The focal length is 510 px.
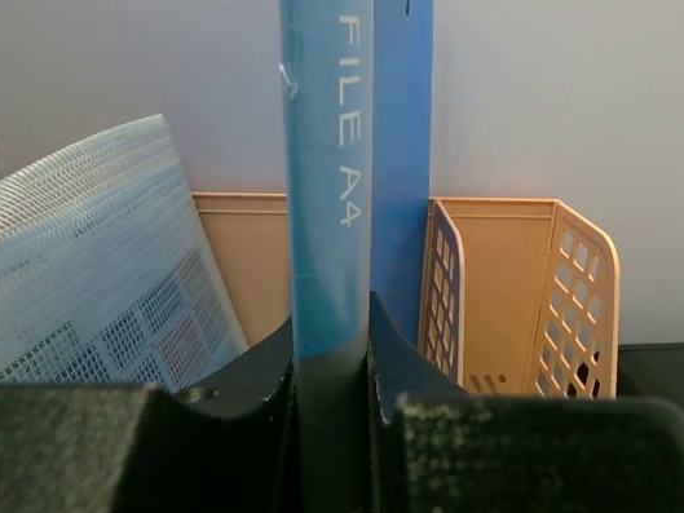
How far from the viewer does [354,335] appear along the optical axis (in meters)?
0.090

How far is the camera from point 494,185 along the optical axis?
0.326m

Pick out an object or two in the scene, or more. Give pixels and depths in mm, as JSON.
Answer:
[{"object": "blue folder", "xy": [335, 159], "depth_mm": 77}]

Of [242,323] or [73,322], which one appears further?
[242,323]

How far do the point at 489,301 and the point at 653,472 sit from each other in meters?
0.330

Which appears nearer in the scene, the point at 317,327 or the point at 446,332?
the point at 317,327

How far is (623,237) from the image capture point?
336mm

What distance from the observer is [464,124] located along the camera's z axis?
0.313 m

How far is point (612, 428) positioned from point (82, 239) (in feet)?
0.736

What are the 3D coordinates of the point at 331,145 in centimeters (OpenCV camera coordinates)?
(-0.2, -1.7, 7.6)

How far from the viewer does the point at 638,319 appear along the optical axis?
0.358m

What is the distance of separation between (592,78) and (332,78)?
288 mm

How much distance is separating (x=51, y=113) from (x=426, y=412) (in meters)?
0.353

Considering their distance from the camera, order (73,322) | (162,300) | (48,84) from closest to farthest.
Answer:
(73,322), (162,300), (48,84)

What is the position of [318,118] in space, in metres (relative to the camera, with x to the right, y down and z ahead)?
(-0.003, -0.020, 0.074)

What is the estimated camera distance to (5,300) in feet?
0.590

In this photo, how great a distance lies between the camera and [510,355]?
0.367 m

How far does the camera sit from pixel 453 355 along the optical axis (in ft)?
0.861
